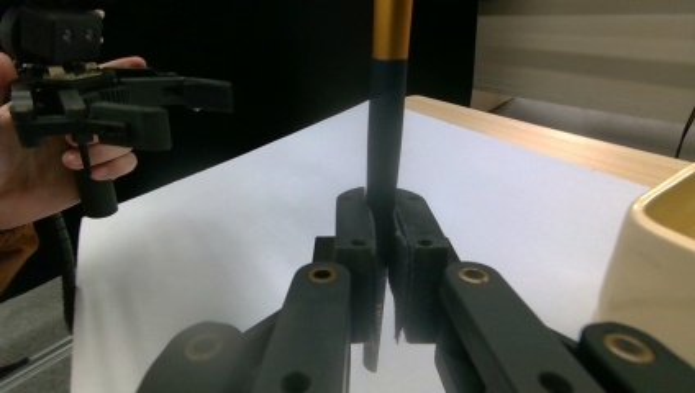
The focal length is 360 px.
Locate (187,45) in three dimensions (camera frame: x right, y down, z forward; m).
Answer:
(-0.348, -0.329, 0.773)

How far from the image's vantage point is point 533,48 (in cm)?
139.9

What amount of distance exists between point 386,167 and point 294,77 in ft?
3.008

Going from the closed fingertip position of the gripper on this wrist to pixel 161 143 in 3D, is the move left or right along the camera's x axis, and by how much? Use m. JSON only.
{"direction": "left", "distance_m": 0.112}

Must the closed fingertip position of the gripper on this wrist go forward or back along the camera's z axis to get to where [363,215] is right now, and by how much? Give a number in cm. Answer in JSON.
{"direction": "back", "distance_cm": 3.4}

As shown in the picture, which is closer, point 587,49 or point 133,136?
point 133,136

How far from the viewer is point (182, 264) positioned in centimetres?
36.6

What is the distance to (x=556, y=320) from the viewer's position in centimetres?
24.2

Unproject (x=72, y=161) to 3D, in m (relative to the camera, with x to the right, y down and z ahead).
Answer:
(-0.194, -0.024, 0.250)

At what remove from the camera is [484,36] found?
1539 millimetres

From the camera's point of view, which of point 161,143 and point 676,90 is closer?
point 161,143

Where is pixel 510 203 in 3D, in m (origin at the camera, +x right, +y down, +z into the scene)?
(0.162, 0.008, 0.350)

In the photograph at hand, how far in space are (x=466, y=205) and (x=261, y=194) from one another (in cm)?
24.9

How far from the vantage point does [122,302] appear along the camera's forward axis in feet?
1.099

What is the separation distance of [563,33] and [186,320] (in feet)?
5.013

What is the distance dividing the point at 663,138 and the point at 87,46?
1.837 meters

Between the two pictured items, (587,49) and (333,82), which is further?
(587,49)

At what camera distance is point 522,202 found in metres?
0.349

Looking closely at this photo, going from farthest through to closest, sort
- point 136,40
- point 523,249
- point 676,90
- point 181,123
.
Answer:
point 676,90
point 181,123
point 136,40
point 523,249

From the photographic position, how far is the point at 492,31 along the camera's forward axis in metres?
1.499

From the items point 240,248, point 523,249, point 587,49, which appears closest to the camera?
point 523,249

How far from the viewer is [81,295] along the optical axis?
35.4 centimetres

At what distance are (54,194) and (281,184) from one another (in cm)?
23.8

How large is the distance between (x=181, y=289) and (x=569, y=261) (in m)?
0.340

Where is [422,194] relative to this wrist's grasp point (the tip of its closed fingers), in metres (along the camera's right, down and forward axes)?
(0.074, -0.008, 0.278)

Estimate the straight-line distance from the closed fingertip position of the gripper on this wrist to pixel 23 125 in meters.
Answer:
0.190

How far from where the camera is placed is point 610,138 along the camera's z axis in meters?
1.498
